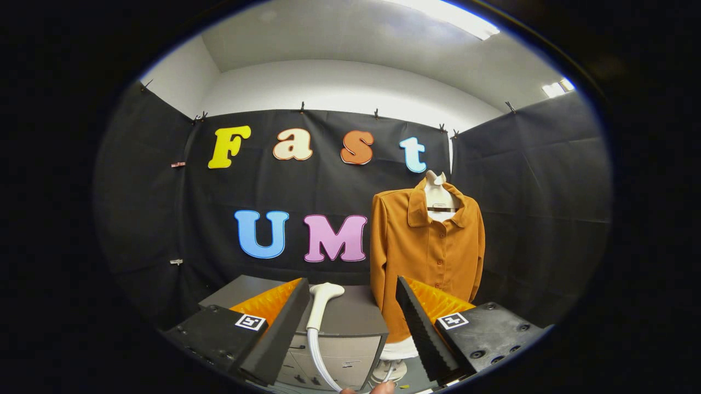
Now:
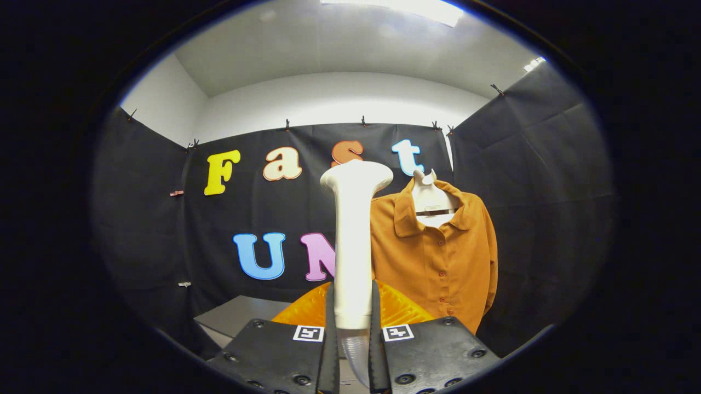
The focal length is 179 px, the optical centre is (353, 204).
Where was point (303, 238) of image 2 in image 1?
[307, 219]
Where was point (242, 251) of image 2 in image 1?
[243, 228]
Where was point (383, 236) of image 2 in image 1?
[397, 224]
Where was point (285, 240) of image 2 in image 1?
[288, 219]
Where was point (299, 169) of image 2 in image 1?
[309, 152]
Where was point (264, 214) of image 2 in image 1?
[269, 192]
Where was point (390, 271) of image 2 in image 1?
[399, 255]
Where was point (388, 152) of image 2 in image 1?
[395, 147]
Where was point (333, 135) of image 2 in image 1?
[346, 124]
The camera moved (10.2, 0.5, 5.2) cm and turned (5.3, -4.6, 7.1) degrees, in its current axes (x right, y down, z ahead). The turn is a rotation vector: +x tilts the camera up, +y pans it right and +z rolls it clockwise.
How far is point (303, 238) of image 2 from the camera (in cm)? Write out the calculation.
Same point in image 1: (307, 219)
Lens distortion: too large to triangulate
Depth by eye ≈ 92.3 cm
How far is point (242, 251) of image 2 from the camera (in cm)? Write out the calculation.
Same point in image 1: (243, 228)
Lens distortion: too large to triangulate
Depth by eye ≈ 84.6 cm
